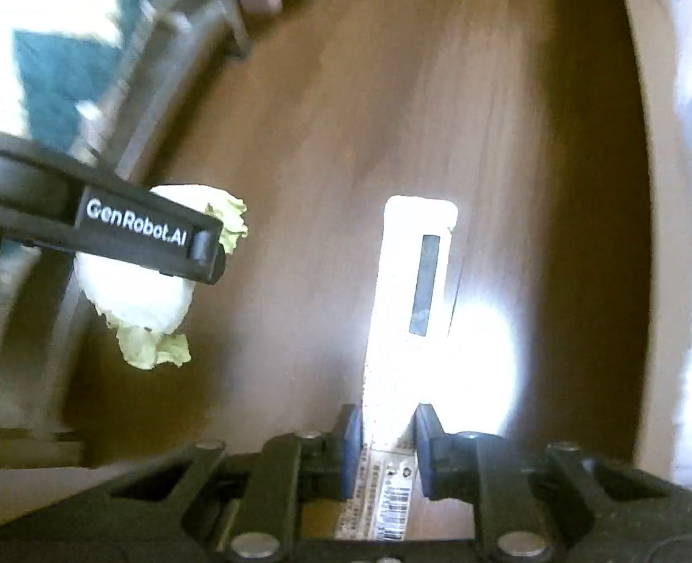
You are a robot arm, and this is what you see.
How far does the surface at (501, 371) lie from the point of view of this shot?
Depth: 0.446 m.
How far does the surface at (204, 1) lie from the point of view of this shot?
Depth: 0.408 m.
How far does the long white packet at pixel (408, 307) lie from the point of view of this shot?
Depth: 0.155 m.
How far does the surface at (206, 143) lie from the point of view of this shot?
Depth: 0.563 m.
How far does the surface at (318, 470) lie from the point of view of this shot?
Depth: 0.091 m.
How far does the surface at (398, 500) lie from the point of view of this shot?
Depth: 0.129 m.
